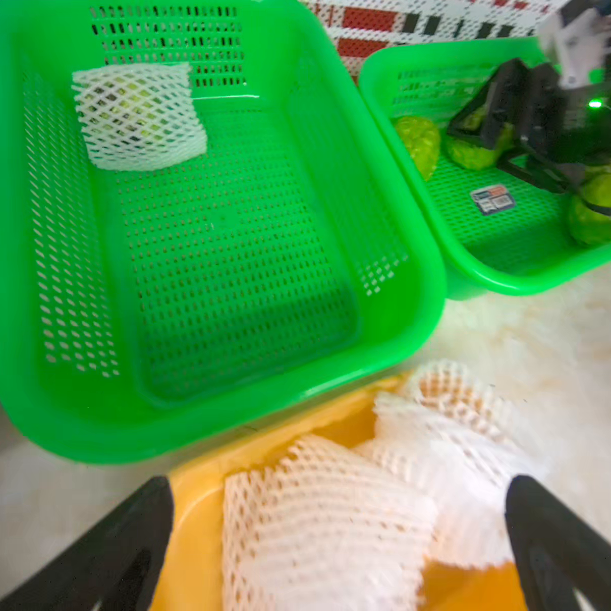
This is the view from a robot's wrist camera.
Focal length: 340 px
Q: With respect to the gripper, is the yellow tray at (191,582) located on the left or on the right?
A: My answer: left.
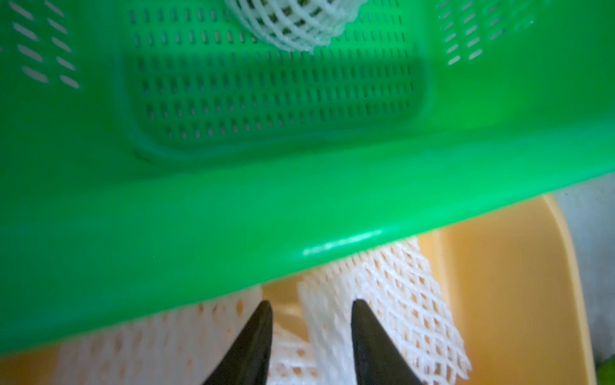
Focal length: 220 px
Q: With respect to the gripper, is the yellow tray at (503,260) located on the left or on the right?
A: My answer: right.
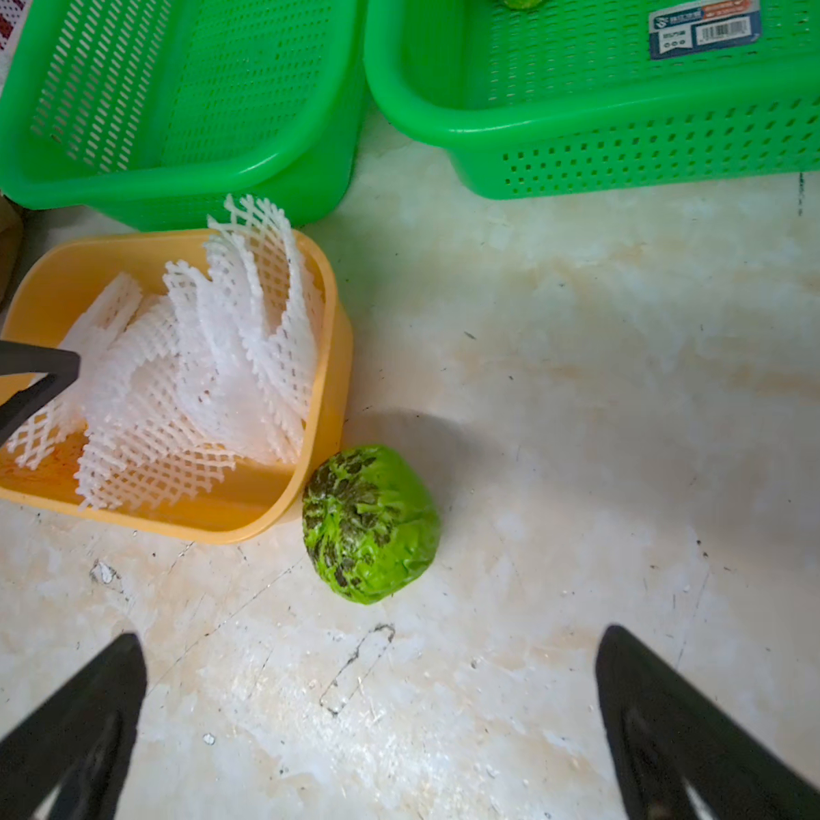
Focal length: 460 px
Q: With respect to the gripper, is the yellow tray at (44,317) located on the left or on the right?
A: My answer: left.
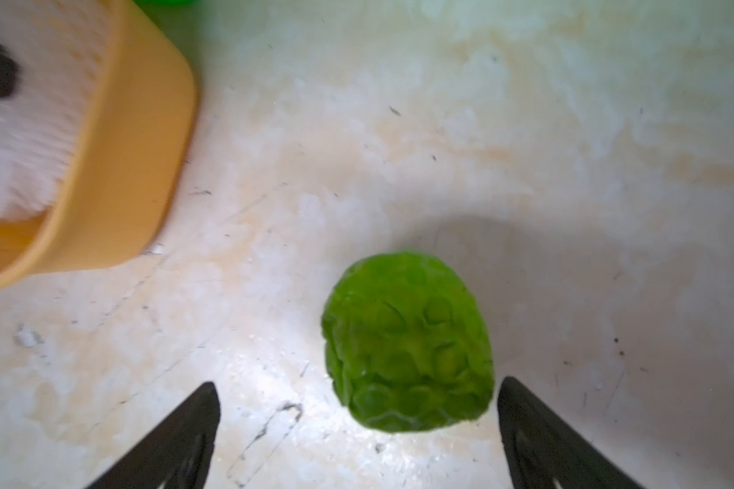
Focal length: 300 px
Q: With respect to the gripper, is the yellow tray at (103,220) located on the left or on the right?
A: My answer: left.
